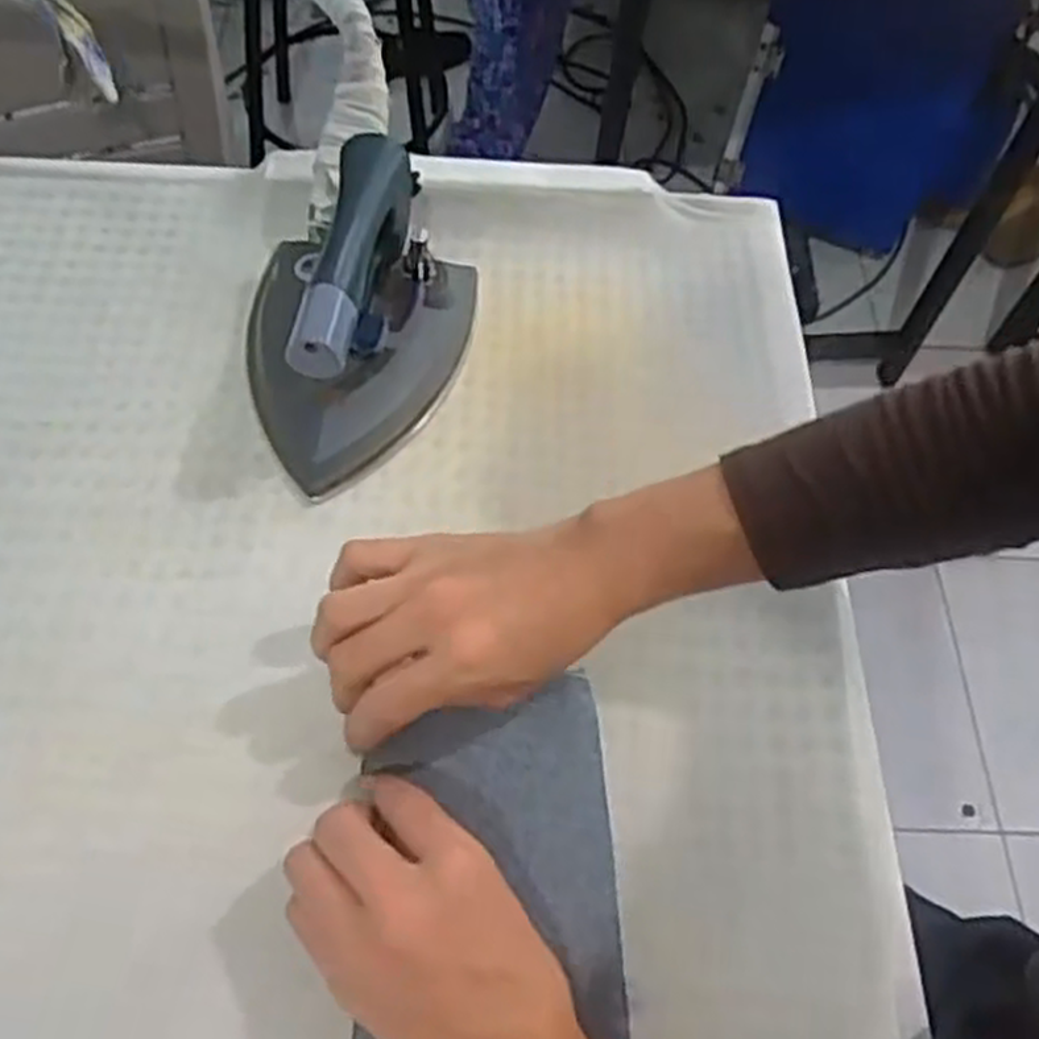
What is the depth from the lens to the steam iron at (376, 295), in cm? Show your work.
Edges: (378, 134), (309, 500)
Actual span across the view ≈ 22.1 cm
Span in pixels = √((378 − 309)² + (500 − 134)²) = 372 px
Focal length ≈ 1020 px
Depth = focal length × actual span ÷ span in pixels = 1020 × 22.1 ÷ 372 = 60.6 cm
